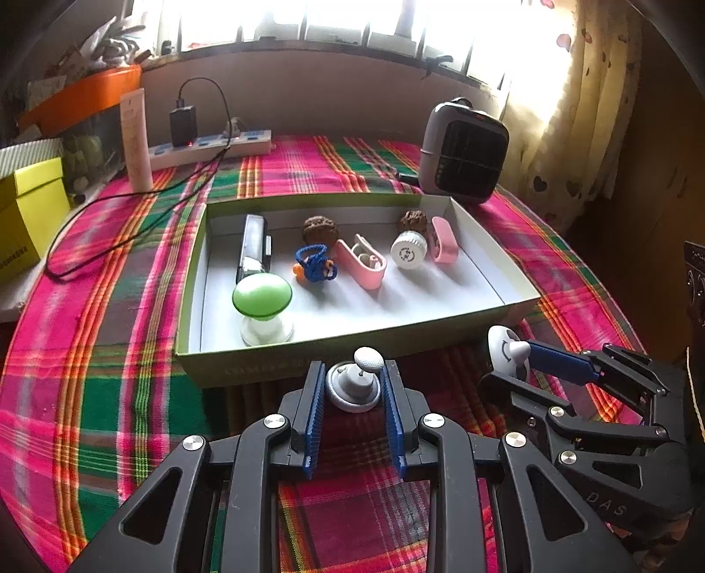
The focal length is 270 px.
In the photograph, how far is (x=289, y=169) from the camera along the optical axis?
33.8 cm

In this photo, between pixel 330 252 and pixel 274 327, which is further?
pixel 330 252

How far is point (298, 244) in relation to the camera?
8.79 inches

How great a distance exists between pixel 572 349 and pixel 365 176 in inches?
12.90

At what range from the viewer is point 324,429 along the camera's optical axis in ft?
0.425

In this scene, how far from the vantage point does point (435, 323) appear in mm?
142

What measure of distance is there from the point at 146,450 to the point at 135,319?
9.5 centimetres

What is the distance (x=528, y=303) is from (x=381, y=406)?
0.428 feet

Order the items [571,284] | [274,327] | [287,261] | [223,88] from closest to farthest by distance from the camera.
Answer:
[274,327] < [287,261] < [571,284] < [223,88]

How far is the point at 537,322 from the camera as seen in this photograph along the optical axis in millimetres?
208

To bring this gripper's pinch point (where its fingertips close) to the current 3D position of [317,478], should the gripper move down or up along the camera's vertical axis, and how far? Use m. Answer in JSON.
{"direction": "down", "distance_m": 0.053}

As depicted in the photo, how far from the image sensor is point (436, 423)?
0.249 feet

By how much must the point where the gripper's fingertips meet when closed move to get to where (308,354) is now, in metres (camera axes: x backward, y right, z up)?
(0.002, -0.021, 0.008)

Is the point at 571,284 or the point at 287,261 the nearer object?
the point at 287,261

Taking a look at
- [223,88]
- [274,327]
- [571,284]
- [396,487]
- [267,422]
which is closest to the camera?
[267,422]

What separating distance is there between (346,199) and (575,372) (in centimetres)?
22.5

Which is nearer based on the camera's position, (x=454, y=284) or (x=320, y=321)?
(x=320, y=321)

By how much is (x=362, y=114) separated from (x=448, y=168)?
0.354 meters

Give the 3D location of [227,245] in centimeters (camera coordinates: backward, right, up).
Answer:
(-21.0, -10.6, 4.5)

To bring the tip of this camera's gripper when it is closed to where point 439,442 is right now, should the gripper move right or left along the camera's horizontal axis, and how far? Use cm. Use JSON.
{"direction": "right", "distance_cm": 2.6}

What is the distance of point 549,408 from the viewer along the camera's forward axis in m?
0.090

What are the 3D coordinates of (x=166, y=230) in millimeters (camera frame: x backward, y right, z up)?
(-218, -185, 68)

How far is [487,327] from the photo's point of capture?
0.175 m

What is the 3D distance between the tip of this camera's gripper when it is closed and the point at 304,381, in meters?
0.033

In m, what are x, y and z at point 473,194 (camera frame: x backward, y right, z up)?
(-0.326, 0.166, 0.143)

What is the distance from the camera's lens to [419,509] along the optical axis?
10.4cm

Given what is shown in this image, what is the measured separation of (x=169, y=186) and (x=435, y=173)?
0.353 meters
